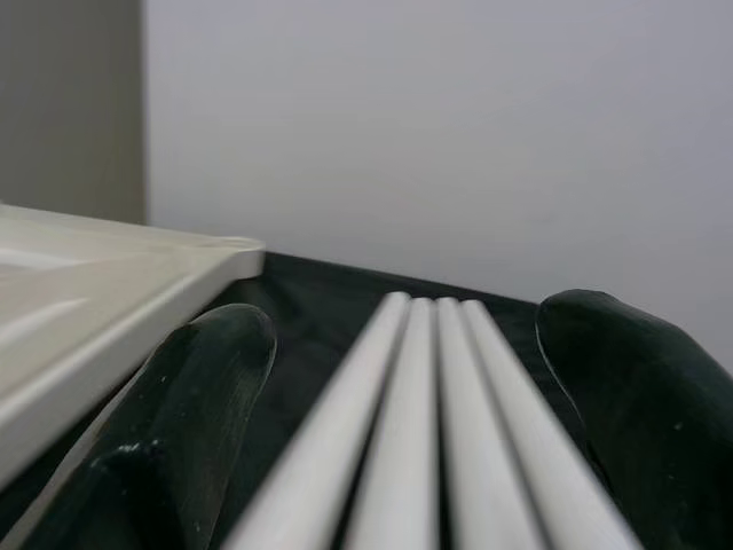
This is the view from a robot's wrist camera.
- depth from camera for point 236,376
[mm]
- About 76 mm.
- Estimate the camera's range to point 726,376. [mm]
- About 64 mm.
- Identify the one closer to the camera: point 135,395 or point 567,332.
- Point 135,395.
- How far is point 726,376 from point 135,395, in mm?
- About 82 mm.
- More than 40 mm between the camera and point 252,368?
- Yes.
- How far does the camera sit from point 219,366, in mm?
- About 72 mm.
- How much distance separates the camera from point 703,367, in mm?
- About 66 mm.
